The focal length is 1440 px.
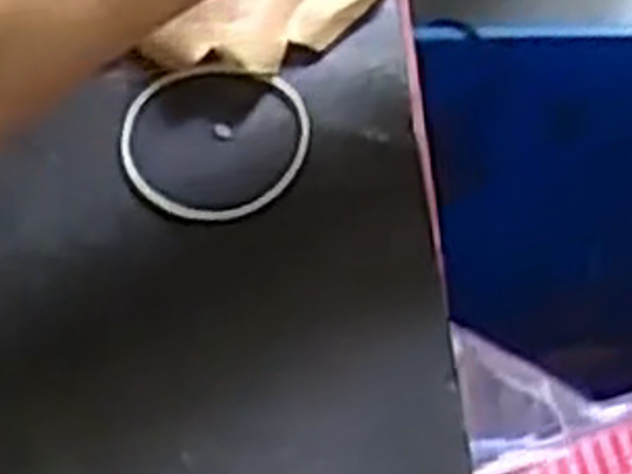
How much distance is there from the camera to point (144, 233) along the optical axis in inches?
16.19

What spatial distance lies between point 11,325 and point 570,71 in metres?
0.55

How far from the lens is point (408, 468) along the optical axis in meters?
0.38

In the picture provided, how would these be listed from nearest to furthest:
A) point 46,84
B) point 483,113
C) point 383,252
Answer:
1. point 46,84
2. point 383,252
3. point 483,113

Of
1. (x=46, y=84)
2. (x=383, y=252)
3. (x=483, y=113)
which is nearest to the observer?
(x=46, y=84)

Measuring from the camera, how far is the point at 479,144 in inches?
35.69

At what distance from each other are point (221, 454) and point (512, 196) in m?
0.60

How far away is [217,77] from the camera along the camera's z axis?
433 mm

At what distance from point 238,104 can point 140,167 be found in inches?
1.51

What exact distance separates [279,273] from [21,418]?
8.4 cm

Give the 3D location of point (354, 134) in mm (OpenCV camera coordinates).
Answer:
(11, -30, 430)

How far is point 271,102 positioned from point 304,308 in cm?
6.6

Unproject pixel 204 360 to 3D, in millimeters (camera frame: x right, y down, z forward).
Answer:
(-31, 34, 394)

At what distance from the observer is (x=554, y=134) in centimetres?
91.6

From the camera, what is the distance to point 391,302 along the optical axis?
0.41 meters

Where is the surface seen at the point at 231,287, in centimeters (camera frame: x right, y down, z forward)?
(-2.4, 1.4, 40.8)

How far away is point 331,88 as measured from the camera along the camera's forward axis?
43.6 centimetres

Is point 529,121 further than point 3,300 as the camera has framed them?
Yes

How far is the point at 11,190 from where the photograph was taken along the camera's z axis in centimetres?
40.9

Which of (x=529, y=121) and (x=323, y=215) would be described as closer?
(x=323, y=215)

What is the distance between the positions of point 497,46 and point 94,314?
1.602 feet

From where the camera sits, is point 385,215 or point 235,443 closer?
point 235,443

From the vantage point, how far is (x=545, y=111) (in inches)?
35.33
